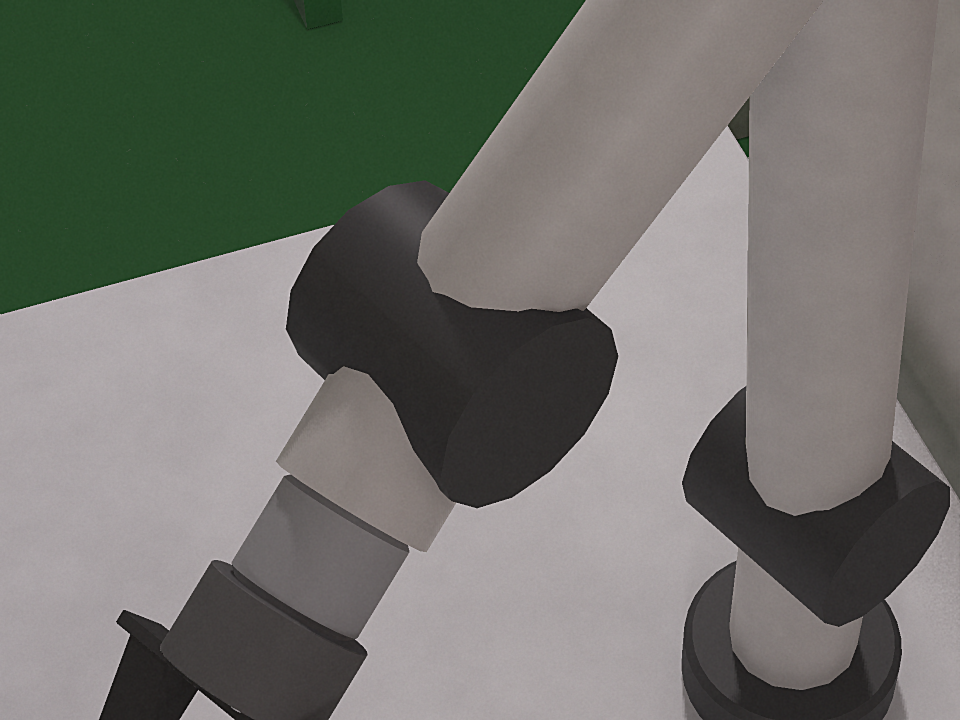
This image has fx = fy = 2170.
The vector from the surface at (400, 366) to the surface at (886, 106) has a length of 191 millimeters.
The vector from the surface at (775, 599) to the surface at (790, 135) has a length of 315 millimeters.
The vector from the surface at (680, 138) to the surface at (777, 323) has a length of 164 millimeters.
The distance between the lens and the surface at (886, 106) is 750 millimeters.
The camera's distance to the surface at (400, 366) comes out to 753 millimeters.
